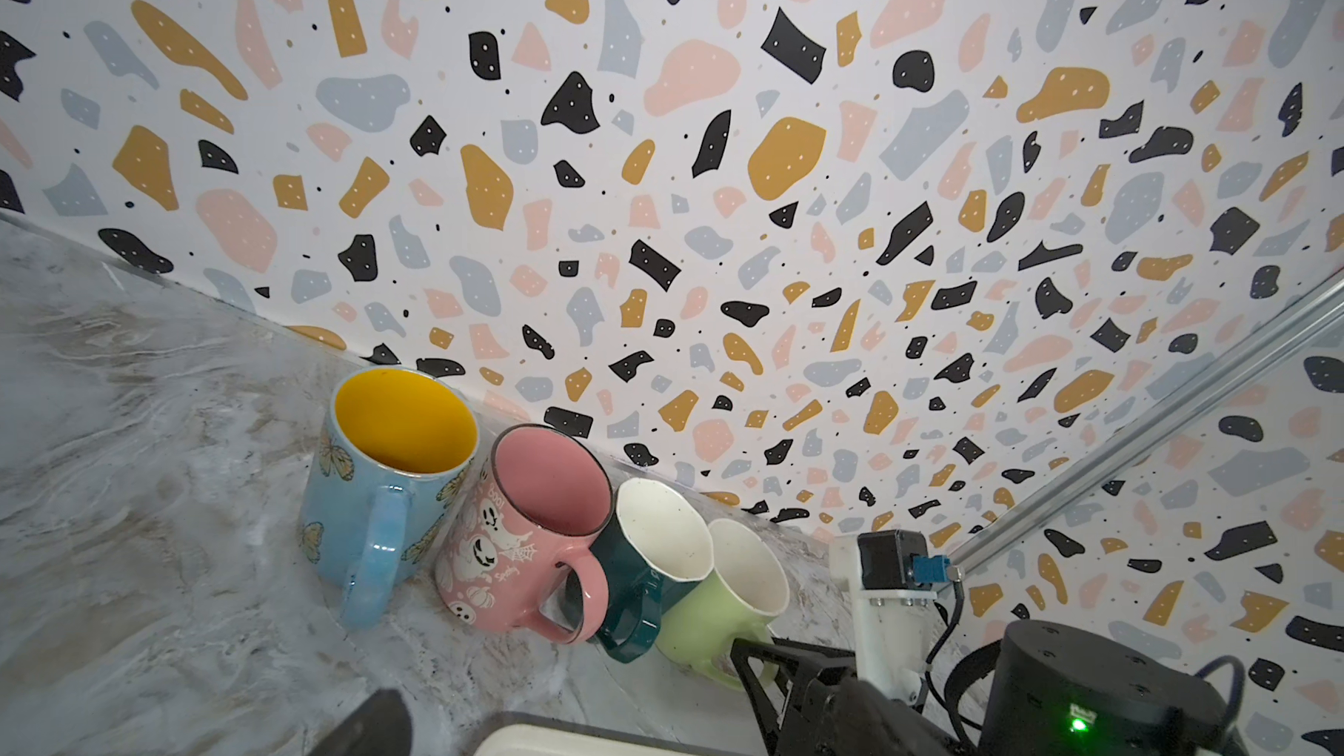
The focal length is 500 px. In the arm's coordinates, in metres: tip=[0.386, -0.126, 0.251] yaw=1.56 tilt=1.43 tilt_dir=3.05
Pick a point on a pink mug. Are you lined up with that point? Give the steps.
Pink mug: at (530, 534)
Where the gripper would land if lowered vertically: below the picture
Offset right in the picture ~ 0.015 m
Offset up in the picture ~ 0.158 m
Picture right, in the arm's axes = (cos(yaw), sin(yaw)) = (cos(1.56), sin(1.56)) = (0.011, 1.000)
Picture up, in the arm's axes = (-sin(yaw), cos(yaw)) = (-1.000, 0.011)
Move = offset right * picture right + offset up * picture up = 0.015 * (0.011, 1.000) + 0.158 * (-1.000, 0.011) = (-0.158, 0.017) m
New position = tip + move = (0.386, -0.126) + (-0.158, 0.017) = (0.228, -0.109) m
Distance to move = sqrt((-0.158)**2 + 0.017**2) = 0.159 m
Lined up (within 0.02 m)? 0.159 >= 0.02, so no
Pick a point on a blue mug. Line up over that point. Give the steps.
Blue mug: at (383, 488)
Where the gripper would land if lowered vertically: below the picture
Offset right in the picture ~ -0.067 m
Offset up in the picture ~ 0.153 m
Picture right, in the arm's axes = (cos(yaw), sin(yaw)) = (cos(1.56), sin(1.56)) = (0.011, 1.000)
Picture up, in the arm's axes = (-sin(yaw), cos(yaw)) = (-1.000, 0.011)
Move = offset right * picture right + offset up * picture up = -0.067 * (0.011, 1.000) + 0.153 * (-1.000, 0.011) = (-0.154, -0.065) m
New position = tip + move = (0.386, -0.126) + (-0.154, -0.065) = (0.232, -0.191) m
Distance to move = sqrt((-0.154)**2 + (-0.065)**2) = 0.167 m
Lined up to begin with (within 0.02 m)? 0.167 >= 0.02, so no
